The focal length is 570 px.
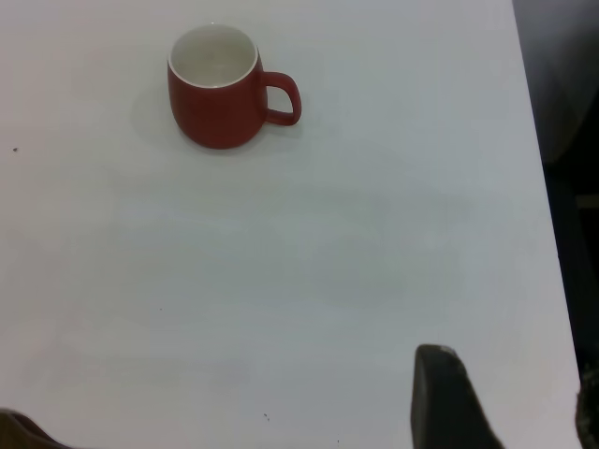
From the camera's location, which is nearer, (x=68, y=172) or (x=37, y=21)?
(x=68, y=172)

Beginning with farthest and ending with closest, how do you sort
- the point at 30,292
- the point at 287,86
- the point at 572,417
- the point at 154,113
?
the point at 154,113 > the point at 287,86 > the point at 30,292 > the point at 572,417

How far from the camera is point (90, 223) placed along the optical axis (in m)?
0.51

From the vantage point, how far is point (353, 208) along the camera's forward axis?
0.52 metres

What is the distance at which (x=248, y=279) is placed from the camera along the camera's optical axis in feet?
1.60

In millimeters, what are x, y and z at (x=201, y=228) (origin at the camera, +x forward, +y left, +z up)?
(511, 83, 1)

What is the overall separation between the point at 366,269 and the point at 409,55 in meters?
0.26

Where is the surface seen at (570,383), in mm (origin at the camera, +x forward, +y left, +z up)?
(451, -217, -121)

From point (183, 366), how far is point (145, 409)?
42 mm

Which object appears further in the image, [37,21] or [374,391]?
[37,21]

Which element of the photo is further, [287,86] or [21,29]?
[21,29]

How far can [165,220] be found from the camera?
1.688ft

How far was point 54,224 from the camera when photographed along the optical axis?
0.51 metres

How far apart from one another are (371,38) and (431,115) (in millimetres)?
119

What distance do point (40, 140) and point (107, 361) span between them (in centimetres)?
23.7

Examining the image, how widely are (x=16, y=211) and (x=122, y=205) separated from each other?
0.307ft

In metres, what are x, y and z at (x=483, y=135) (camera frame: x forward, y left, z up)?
(0.565, -0.186, 0.093)

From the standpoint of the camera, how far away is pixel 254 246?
0.50m

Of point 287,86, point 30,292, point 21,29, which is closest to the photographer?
point 30,292

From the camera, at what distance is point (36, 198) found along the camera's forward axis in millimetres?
525

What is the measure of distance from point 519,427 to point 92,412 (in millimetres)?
323

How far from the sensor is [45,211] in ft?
1.70

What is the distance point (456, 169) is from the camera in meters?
0.55
